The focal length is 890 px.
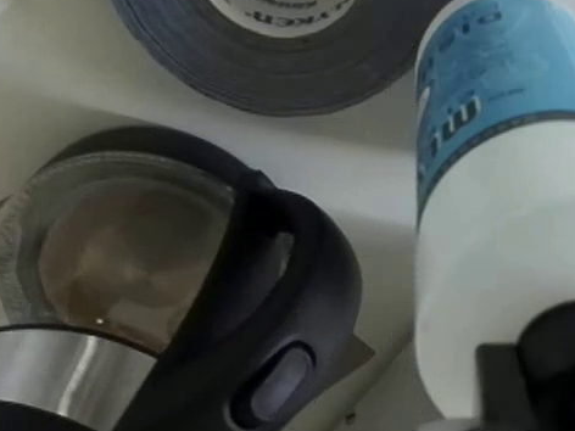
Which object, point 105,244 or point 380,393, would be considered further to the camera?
point 380,393

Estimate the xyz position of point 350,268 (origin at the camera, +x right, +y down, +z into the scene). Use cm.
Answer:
(2.6, 2.2, 37.1)

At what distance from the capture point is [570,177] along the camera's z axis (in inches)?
6.90

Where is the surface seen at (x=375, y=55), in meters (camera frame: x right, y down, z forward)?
(0.041, -0.072, 0.409)

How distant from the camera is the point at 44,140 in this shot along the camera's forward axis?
506mm

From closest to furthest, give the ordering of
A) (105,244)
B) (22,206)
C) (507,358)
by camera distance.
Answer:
(507,358), (105,244), (22,206)

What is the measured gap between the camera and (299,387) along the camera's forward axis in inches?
12.90

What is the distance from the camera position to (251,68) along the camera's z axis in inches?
16.54

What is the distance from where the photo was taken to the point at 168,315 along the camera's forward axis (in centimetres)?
39.3

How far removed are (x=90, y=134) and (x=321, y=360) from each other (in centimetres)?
22.3

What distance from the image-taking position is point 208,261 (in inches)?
16.63

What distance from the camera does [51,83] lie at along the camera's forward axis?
48.7cm

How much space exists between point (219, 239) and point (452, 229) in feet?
0.851

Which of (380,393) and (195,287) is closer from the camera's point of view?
(195,287)

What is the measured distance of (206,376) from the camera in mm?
327

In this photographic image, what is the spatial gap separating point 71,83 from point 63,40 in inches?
0.88

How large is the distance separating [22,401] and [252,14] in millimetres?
201

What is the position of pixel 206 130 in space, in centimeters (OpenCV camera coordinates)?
(-4.1, -4.4, 49.0)

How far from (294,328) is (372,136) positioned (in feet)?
0.575

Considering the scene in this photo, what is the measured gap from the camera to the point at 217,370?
327mm

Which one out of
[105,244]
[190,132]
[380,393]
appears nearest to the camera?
[105,244]

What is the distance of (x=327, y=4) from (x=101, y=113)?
0.136m

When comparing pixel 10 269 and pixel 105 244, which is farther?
pixel 105 244
